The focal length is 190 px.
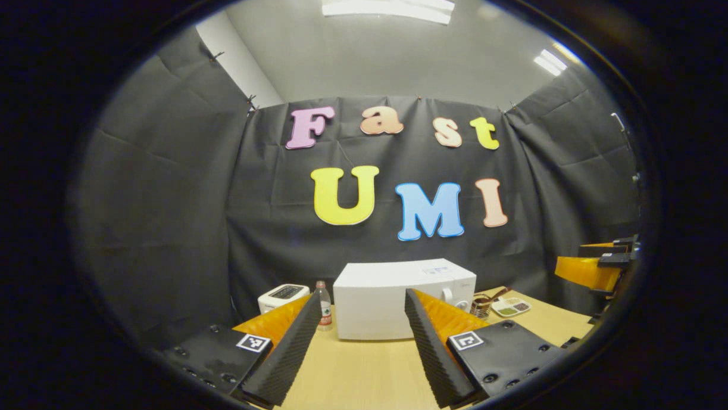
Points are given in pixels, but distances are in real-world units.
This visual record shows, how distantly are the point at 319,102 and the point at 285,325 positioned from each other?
1458mm

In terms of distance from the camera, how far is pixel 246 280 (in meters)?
0.83

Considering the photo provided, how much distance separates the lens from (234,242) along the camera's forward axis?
2.848 ft

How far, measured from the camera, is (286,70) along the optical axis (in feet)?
6.09

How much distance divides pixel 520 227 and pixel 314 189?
1286 mm

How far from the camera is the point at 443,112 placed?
113.7 cm

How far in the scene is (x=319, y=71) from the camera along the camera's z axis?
76.79 inches

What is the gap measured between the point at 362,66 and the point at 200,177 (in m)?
2.40

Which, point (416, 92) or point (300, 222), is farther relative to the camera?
point (416, 92)

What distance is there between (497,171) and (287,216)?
132.7 centimetres

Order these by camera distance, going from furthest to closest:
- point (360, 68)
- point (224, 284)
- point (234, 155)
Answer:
point (360, 68), point (234, 155), point (224, 284)

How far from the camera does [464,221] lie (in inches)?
37.42

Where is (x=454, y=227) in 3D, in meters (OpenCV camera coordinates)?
(0.490, 0.136, 0.943)

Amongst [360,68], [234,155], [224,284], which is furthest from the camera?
[360,68]

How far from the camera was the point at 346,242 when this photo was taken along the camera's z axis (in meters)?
0.92

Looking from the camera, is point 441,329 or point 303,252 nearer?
point 441,329

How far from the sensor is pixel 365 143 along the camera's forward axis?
105.4 centimetres

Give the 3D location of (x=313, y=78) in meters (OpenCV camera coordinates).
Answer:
(-0.711, -2.050, 2.074)

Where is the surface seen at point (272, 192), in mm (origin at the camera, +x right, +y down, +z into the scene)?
(-504, -81, 961)

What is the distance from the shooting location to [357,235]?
3.060 ft

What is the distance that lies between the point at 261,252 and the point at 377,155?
2.884ft

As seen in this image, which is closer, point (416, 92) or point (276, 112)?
point (276, 112)

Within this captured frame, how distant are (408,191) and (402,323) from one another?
0.72 metres
